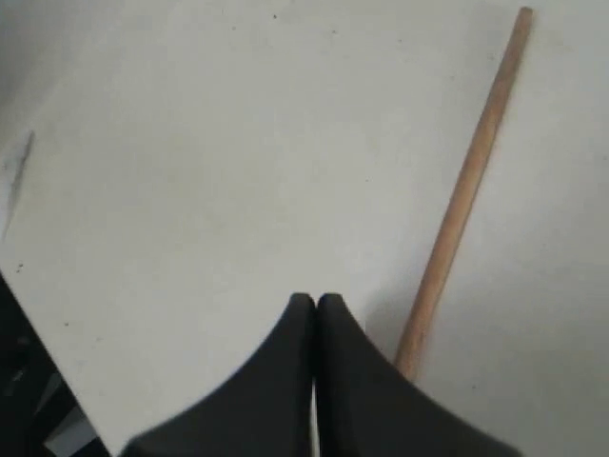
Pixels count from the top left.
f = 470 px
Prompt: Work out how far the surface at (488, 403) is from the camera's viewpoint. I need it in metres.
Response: The depth is 0.136 metres.

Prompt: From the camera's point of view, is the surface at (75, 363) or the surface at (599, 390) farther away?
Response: The farther one is the surface at (75, 363).

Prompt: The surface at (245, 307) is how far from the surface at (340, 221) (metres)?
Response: It comes to 0.048 metres.

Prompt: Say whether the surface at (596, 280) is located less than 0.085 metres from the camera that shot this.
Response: Nope.

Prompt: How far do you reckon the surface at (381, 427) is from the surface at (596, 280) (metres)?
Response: 0.101 metres

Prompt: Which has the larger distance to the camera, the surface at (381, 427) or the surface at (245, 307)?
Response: The surface at (245, 307), by depth.

